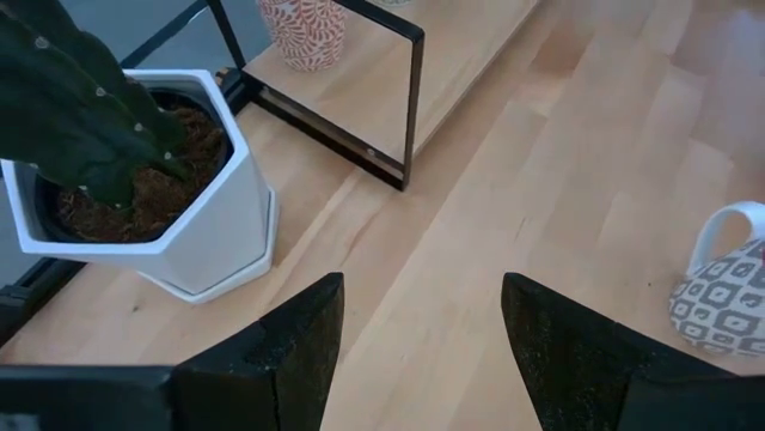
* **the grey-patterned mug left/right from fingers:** Right by 23cm.
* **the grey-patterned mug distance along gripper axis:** 14cm.
